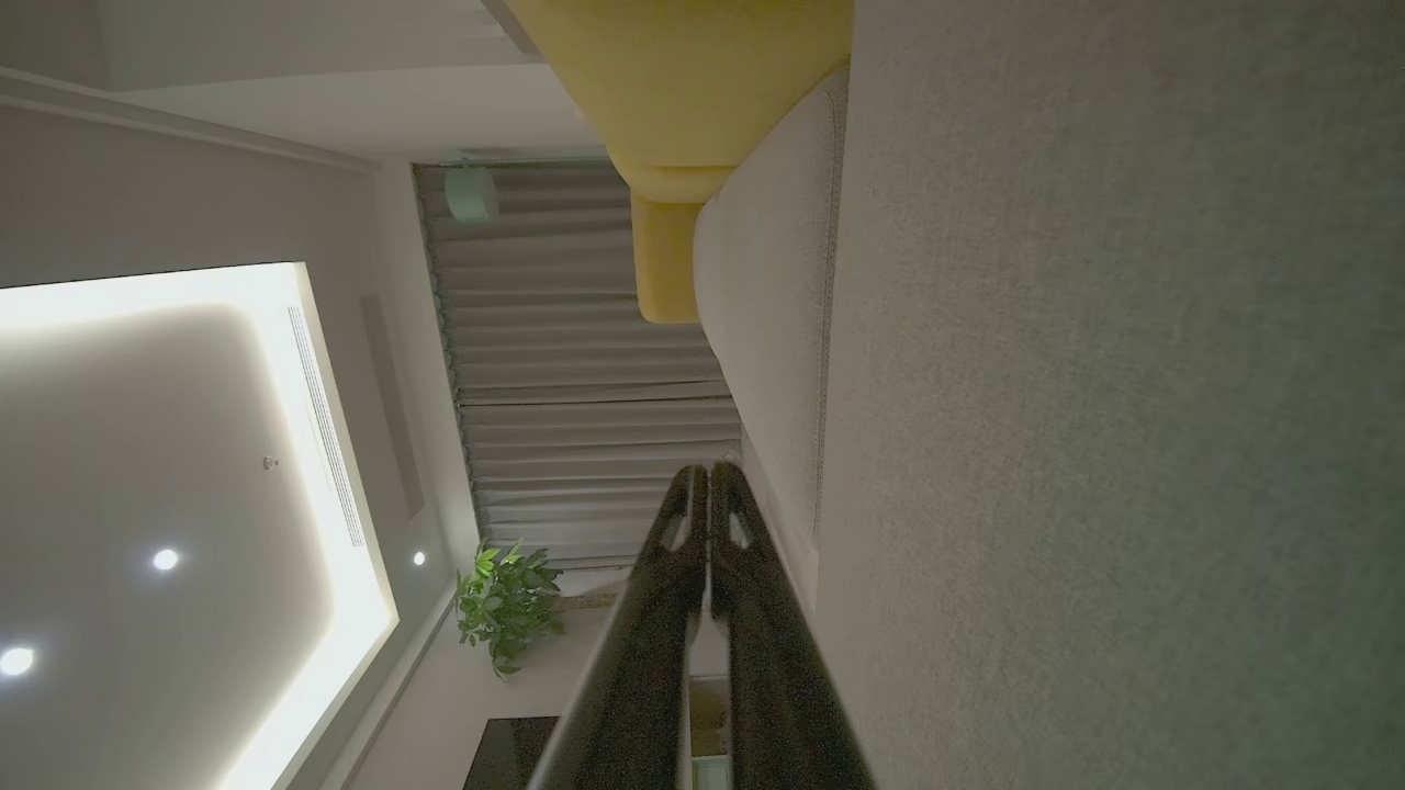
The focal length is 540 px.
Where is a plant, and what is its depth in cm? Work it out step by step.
Position in the image: (505, 599)
Edge pixels: (461, 642), (548, 568)
Span in pixels = sqrt((548 - 461)^2 + (642 - 568)^2) = 114 px
Real span: about 70.7 cm
Distance from the camera = focal length * real span / span in pixels = 540 * 70.7 / 114 = 334.9 cm
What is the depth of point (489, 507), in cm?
418.3
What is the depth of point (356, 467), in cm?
312.9
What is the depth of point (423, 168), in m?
3.41
